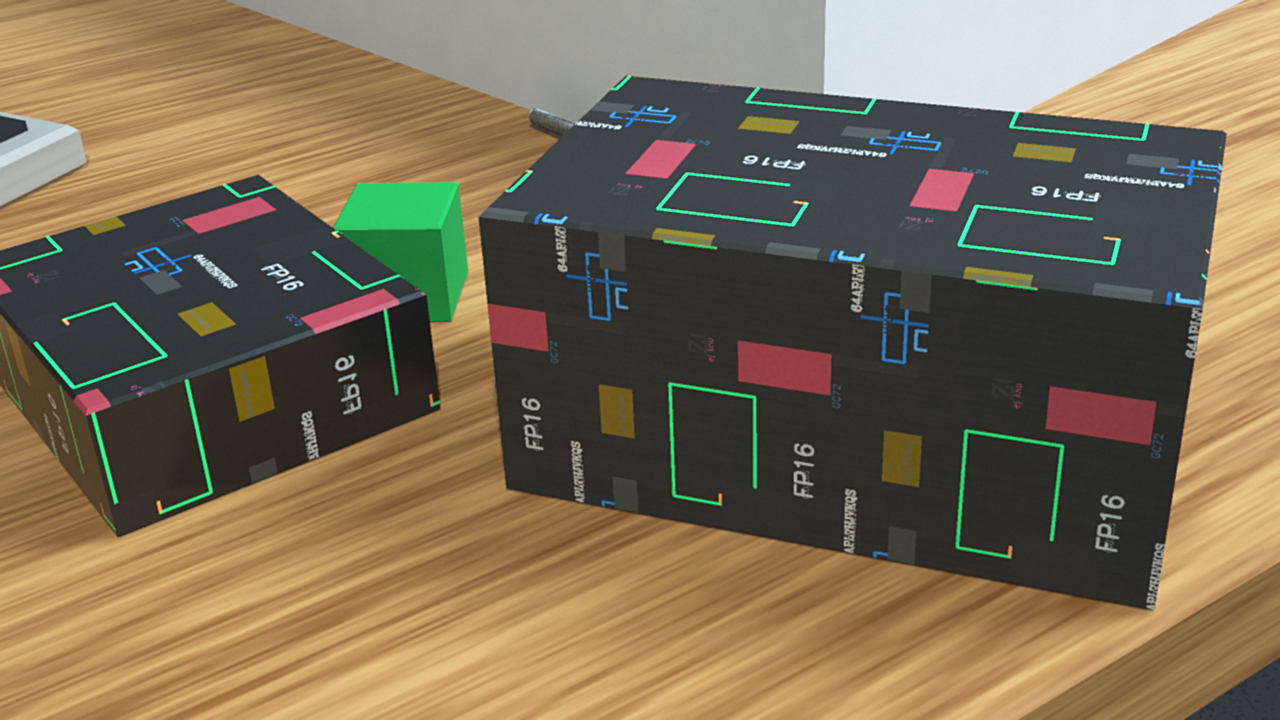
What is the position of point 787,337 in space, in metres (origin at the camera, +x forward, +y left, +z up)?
(0.266, -0.025, 0.004)

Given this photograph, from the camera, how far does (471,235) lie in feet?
1.335

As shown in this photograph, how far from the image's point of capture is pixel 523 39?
47.1 centimetres

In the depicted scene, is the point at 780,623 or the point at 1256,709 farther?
the point at 1256,709

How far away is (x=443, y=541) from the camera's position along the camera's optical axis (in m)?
0.294

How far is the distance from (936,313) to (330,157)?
24.9 centimetres

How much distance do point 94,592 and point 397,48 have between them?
27.8 centimetres

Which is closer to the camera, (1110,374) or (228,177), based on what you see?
(1110,374)

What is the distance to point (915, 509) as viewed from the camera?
0.275 meters

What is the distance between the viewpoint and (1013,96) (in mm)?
457

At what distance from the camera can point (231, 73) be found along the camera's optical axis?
0.521 m

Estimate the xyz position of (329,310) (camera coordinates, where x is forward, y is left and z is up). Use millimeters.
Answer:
(313, 62, 10)

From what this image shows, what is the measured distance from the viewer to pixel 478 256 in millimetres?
396

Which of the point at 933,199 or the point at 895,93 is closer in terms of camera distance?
the point at 933,199

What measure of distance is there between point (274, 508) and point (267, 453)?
1.2 centimetres

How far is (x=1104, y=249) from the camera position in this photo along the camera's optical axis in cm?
25.4

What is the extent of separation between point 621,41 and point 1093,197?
0.648 ft
